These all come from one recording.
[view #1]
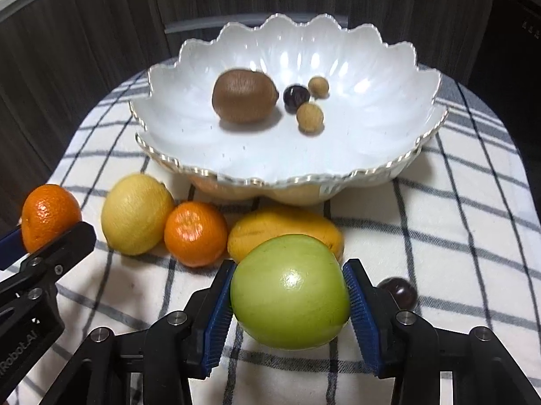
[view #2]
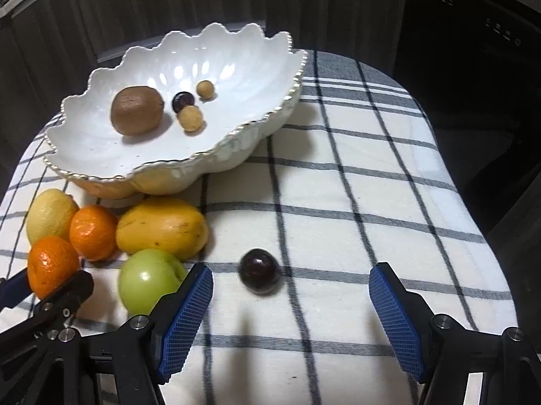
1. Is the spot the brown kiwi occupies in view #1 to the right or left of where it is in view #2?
Right.
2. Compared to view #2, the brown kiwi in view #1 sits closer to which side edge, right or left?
Right.
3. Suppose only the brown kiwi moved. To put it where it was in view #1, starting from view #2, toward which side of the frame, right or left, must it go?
Right.
